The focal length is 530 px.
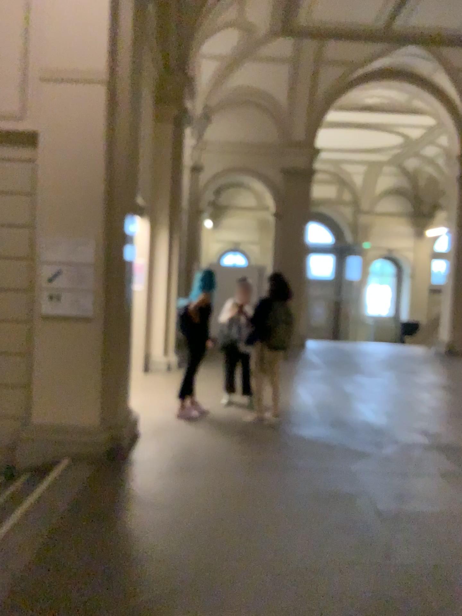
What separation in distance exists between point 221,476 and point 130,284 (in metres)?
1.85

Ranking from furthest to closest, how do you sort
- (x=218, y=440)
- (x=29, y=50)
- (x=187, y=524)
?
1. (x=218, y=440)
2. (x=29, y=50)
3. (x=187, y=524)

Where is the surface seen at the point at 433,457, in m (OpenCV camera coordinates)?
(1.79, 1.34, 4.68)

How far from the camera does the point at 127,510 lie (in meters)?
3.43

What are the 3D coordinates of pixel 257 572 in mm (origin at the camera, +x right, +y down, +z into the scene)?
(134, 1405, 2779)

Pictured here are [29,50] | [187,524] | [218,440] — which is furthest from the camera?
[218,440]

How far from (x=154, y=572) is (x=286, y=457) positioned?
6.68 ft

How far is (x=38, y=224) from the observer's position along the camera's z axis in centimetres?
435

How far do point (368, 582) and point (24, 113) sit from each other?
423cm

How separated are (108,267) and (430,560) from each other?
3.17m

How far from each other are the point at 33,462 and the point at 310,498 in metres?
2.28

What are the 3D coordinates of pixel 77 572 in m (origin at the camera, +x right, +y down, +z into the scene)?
(-0.79, 1.36, 2.69)

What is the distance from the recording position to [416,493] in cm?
393

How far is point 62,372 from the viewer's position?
442 centimetres

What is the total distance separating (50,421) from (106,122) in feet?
8.30

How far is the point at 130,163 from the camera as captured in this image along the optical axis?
4.69 m

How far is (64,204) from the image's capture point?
4.34 meters

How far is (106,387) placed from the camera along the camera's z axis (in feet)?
15.1

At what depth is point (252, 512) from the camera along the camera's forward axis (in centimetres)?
349

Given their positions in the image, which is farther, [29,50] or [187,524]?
[29,50]

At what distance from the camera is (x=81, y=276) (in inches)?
171

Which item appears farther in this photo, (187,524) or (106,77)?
(106,77)
